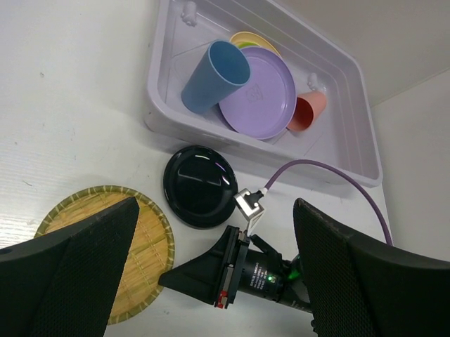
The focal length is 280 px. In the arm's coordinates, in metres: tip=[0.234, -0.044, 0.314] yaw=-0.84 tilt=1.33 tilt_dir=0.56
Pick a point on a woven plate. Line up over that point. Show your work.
Woven plate: pixel (152, 249)
Spot straight below the gripper: (100, 251)
Offset right in the picture ~ 0.070 m
Offset up in the picture ~ 0.007 m
Picture right, in the arm's axes = (cos(yaw), sin(yaw)) = (cos(-0.84), sin(-0.84)) = (0.667, -0.745)
Picture up, in the arm's axes = (-sin(yaw), cos(yaw)) = (0.745, 0.667)
Move = offset right * picture right + offset up * picture up = 0.070 * (0.667, -0.745) + 0.007 * (0.745, 0.667) = (0.052, -0.047) m
New position = tip + move = (0.234, -0.044) + (0.052, -0.047) = (0.286, -0.091) m
Length of the move = sqrt(0.052**2 + (-0.047)**2) = 0.070 m
Lined up before the move (within 0.02 m)? 0.070 >= 0.02, so no
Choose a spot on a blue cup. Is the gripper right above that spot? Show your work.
Blue cup: pixel (222, 80)
Spot straight below the gripper: (100, 251)
Offset right in the picture ~ 0.113 m
Offset up in the picture ~ 0.260 m
Picture right, in the arm's axes = (cos(yaw), sin(yaw)) = (cos(-0.84), sin(-0.84)) = (0.667, -0.745)
Picture up, in the arm's axes = (-sin(yaw), cos(yaw)) = (0.745, 0.667)
Move = offset right * picture right + offset up * picture up = 0.113 * (0.667, -0.745) + 0.260 * (0.745, 0.667) = (0.269, 0.089) m
New position = tip + move = (0.234, -0.044) + (0.269, 0.089) = (0.503, 0.045) m
Length of the move = sqrt(0.269**2 + 0.089**2) = 0.283 m
Lined up (within 0.02 m)? 0.283 >= 0.02, so no
